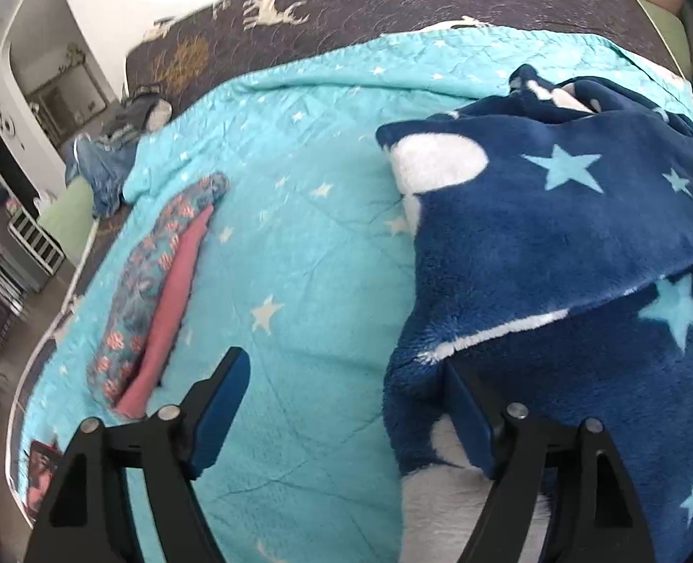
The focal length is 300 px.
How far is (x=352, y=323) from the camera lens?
14.5 cm

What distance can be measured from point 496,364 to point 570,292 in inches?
1.63

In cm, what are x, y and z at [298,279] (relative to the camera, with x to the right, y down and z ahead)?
(-3.0, -0.2, 18.2)

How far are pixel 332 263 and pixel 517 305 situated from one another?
0.11 m

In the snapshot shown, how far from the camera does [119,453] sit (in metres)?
0.05

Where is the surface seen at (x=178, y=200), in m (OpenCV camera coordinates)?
(-0.211, -0.101, 0.322)

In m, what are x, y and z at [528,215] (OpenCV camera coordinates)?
(0.083, -0.029, 0.115)

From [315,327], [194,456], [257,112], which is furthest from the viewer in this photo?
[257,112]

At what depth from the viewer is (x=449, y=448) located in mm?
80

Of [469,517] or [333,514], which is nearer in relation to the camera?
[469,517]

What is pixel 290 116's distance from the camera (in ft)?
1.66

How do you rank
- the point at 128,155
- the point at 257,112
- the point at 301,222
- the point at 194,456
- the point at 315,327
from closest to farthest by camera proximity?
the point at 194,456 < the point at 315,327 < the point at 301,222 < the point at 257,112 < the point at 128,155

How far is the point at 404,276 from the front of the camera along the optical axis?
153 millimetres

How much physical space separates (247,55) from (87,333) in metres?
0.83

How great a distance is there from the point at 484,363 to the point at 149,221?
672mm

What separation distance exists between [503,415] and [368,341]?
7.6 centimetres

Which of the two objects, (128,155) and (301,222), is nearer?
(301,222)

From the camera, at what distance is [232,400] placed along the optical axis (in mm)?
91

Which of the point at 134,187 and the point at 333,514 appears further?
the point at 134,187

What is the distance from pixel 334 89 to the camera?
0.49m

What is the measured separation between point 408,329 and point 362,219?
0.341 ft

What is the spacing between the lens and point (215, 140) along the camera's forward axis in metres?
0.57

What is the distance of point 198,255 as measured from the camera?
30.6cm
